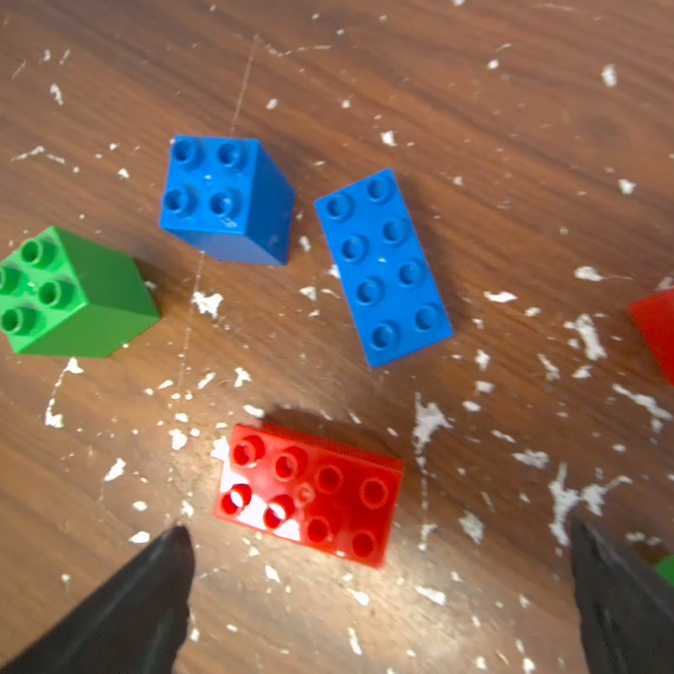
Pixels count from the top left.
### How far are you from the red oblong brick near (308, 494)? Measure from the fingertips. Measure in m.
approx. 0.050 metres

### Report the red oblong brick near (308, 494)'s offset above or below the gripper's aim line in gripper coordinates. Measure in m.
down by 0.024 metres

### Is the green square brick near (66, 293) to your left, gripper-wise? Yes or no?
yes

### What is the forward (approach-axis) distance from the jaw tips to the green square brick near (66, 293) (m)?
approx. 0.063 metres

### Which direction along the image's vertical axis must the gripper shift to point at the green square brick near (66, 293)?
up

